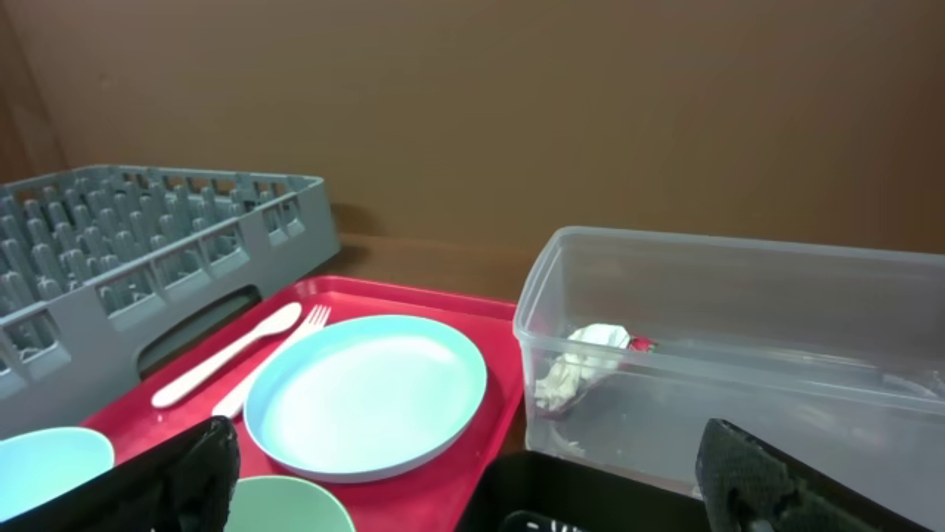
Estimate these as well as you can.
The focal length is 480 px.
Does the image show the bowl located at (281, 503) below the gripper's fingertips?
yes
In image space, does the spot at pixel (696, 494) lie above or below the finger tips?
below
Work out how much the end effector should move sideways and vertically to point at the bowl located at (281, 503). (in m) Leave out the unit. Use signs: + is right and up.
[-0.101, -0.152]
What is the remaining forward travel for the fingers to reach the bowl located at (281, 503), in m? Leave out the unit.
0.107
